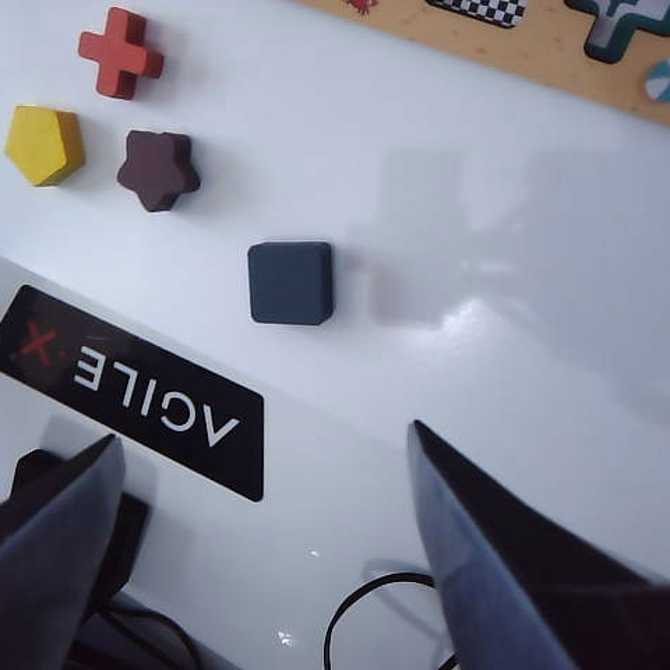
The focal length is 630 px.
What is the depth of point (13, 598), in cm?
8.2
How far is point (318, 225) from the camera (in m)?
0.255
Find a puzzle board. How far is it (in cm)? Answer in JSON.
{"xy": [542, 42], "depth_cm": 21.2}
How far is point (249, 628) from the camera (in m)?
0.368
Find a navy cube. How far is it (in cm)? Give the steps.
Pixel: (291, 272)
Opposite edges: (250, 283), (331, 283)
Size in pixels = 331 − 250 = 81 px
Physical size ≈ 3.2 cm
Depth = focal length × physical size / size in pixels = 630 × 3.2 / 81 = 24.9 cm
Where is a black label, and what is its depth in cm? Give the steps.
Pixel: (158, 398)
Opposite edges: (2, 320), (263, 450)
Size in pixels = √((263 − 2)² + (450 − 320)²) = 292 px
Physical size ≈ 17.0 cm
Depth = focal length × physical size / size in pixels = 630 × 17.0 / 292 = 36.7 cm
